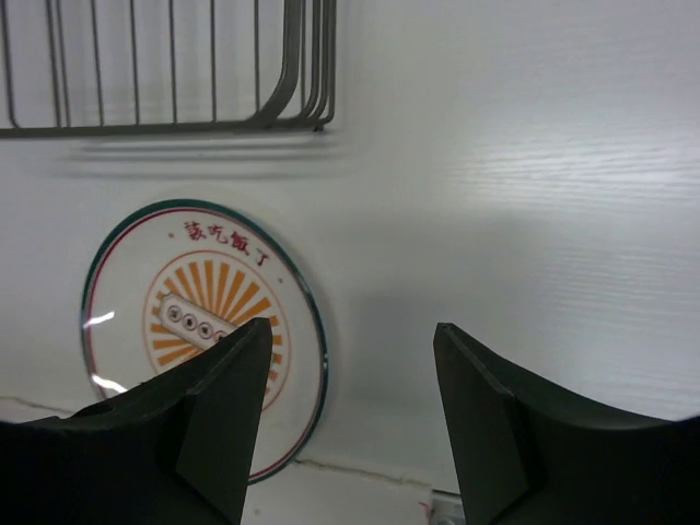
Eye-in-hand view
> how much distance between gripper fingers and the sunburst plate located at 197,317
roughly 0.192m
